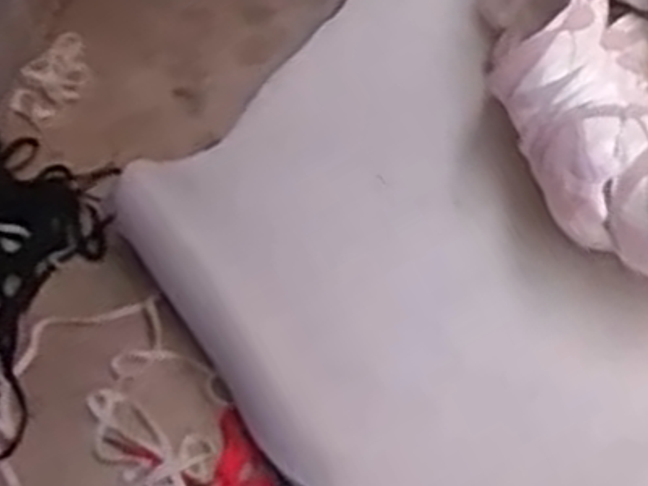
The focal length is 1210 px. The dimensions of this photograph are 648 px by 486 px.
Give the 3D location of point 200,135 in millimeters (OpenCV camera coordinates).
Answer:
(-144, -128, 1457)

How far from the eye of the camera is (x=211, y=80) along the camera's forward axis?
1.480m

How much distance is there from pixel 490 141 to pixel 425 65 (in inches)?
5.19

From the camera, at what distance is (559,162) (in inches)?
44.84

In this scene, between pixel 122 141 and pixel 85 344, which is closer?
pixel 85 344

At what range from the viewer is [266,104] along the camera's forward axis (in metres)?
1.406

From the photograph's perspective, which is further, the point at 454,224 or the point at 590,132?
the point at 454,224

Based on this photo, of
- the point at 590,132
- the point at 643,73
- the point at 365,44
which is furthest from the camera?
the point at 365,44

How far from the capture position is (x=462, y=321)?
1187mm

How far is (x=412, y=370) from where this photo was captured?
3.752 feet

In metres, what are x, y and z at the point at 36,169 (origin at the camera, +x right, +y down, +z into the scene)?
(-0.322, -0.085, 1.434)

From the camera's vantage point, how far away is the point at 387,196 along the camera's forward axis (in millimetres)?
1292

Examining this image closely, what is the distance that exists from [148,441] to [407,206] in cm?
35.8

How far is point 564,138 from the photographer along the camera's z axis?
1.135 m

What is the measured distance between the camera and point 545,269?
1238 millimetres

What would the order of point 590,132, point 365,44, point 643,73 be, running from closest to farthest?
point 590,132 < point 643,73 < point 365,44

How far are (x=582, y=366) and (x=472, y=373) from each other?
107 millimetres

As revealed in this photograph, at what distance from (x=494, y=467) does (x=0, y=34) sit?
0.805 metres

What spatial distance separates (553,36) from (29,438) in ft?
2.036

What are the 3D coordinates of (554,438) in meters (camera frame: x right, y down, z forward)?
(0.207, 0.176, 1.085)

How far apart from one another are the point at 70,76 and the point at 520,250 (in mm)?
595

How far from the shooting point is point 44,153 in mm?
1445

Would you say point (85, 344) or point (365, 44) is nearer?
point (85, 344)
